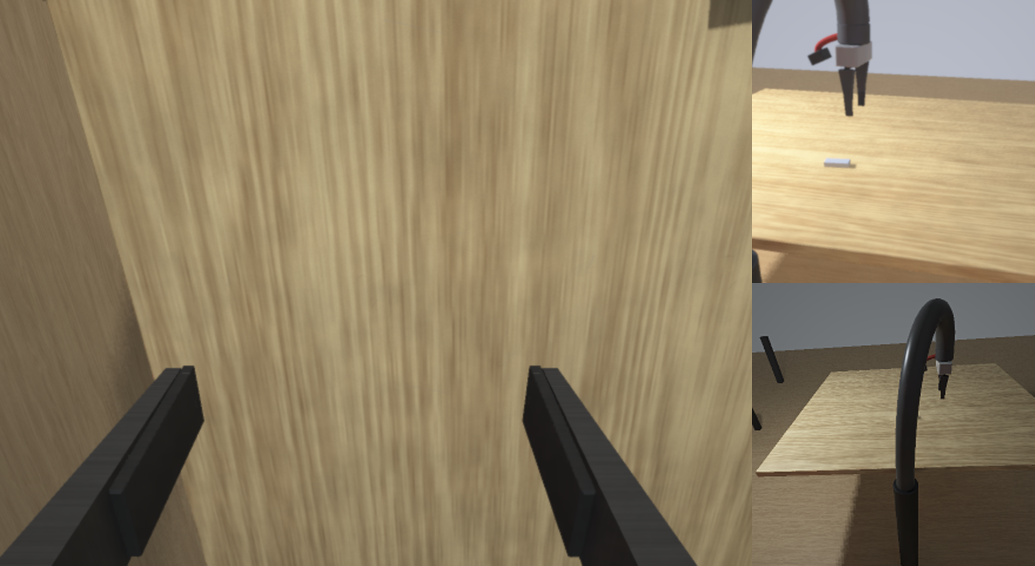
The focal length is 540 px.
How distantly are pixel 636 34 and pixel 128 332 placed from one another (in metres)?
1.094

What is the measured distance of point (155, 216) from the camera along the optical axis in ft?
1.128

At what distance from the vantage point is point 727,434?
0.410 meters

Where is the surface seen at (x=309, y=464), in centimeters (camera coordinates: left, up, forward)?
(5.2, -14.3, 42.8)

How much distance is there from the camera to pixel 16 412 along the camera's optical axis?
1229mm

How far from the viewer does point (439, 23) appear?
11.62 inches

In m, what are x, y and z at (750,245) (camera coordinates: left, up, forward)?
(-0.241, 0.025, 0.345)

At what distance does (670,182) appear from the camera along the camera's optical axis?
330mm

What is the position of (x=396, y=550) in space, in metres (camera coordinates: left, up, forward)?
(-0.018, -0.230, 0.467)

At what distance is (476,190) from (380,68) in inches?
3.59

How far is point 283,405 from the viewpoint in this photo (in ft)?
1.325

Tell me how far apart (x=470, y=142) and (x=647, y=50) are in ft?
0.351

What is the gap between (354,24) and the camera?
0.971ft

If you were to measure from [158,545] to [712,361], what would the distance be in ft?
4.693

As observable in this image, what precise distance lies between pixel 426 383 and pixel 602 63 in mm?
233

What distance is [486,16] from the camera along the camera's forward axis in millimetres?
293

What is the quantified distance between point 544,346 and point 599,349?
3.9 cm

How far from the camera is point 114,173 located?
0.333 m
